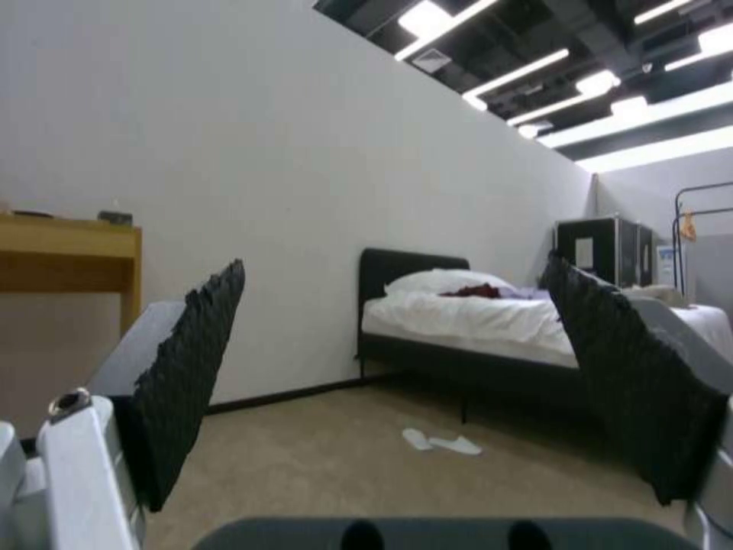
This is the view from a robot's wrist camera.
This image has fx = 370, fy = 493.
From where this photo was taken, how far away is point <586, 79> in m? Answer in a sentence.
The depth is 6.47 m.
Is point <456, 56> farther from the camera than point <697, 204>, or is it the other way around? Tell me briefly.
Point <456, 56>.
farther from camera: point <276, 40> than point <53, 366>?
yes
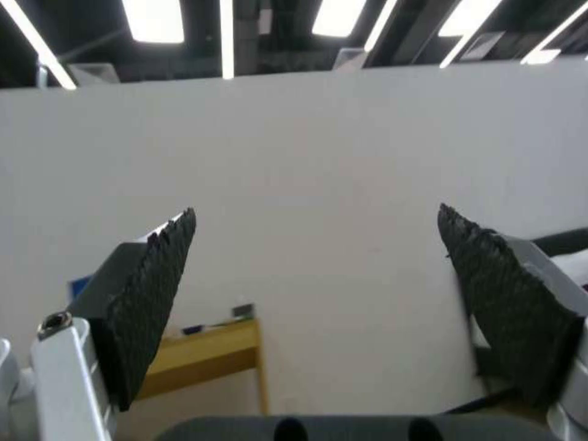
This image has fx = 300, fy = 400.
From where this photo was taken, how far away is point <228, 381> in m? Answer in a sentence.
The depth is 1.87 m.
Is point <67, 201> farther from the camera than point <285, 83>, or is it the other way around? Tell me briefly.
Point <285, 83>.
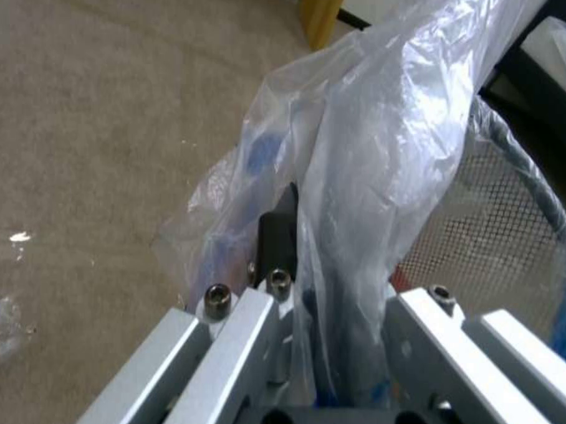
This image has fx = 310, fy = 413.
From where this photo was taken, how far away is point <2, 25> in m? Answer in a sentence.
The depth is 0.68 m.
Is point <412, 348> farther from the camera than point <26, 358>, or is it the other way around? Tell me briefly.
Point <26, 358>.
